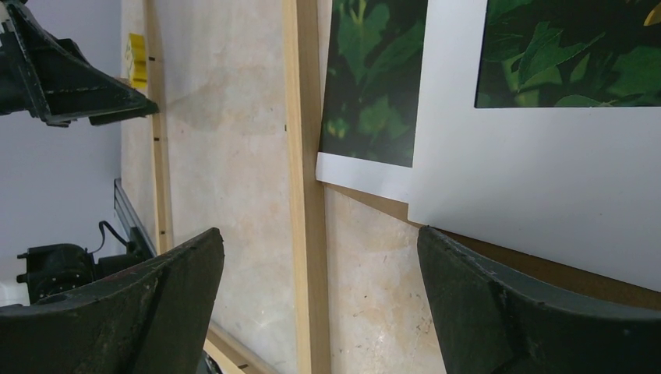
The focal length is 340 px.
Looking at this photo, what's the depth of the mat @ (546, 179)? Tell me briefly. Estimated at 4.4 inches.
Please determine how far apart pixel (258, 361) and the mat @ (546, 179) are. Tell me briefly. My estimate is 10.2 inches.
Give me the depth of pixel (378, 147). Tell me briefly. It's about 6.6 inches away.
